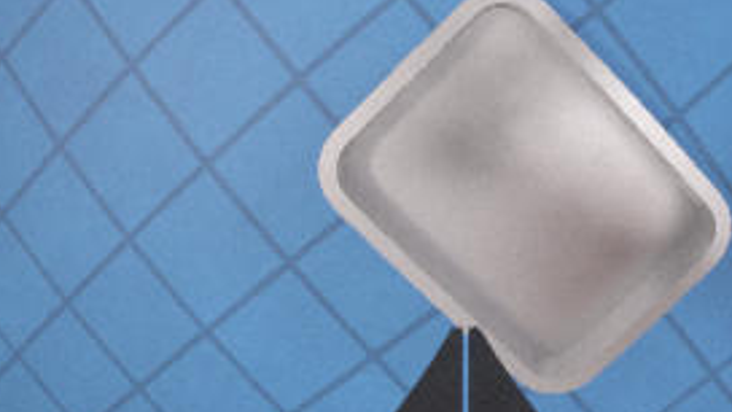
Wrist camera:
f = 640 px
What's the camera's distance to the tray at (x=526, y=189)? 25.8 cm.
